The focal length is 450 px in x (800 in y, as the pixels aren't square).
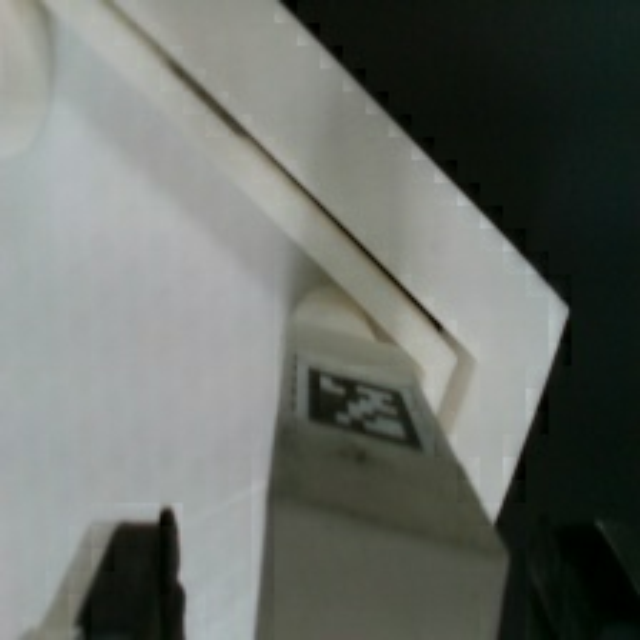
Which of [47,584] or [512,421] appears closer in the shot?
[512,421]

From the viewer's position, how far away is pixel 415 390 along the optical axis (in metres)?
0.089

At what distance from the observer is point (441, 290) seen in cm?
12.4

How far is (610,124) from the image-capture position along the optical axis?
0.488 feet

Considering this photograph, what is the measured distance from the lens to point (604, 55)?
0.146 meters

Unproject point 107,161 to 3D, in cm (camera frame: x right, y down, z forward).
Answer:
(-6.7, -2.7, 14.0)

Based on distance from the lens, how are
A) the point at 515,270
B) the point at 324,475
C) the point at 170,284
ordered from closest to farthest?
1. the point at 324,475
2. the point at 515,270
3. the point at 170,284

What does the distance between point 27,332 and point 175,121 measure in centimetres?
7.0

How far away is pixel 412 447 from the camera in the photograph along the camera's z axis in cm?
7.9

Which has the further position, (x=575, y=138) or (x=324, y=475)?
(x=575, y=138)

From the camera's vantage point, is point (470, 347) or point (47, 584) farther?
point (47, 584)

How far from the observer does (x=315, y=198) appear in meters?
0.122

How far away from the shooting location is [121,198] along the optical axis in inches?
5.56

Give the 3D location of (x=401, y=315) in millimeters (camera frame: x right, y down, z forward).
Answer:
(21, 0, 125)

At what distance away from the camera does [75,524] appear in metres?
0.151

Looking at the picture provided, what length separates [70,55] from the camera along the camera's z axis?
13.5 cm

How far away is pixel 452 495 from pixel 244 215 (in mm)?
94

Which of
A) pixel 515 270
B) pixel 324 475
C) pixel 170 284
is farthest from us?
pixel 170 284

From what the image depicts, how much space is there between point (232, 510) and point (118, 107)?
8.1cm

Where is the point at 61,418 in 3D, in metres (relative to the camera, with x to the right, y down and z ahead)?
(-0.085, 0.019, 0.147)

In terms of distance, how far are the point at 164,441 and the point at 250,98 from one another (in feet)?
0.240

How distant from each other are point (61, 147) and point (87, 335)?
3.4cm

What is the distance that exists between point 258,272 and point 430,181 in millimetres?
57
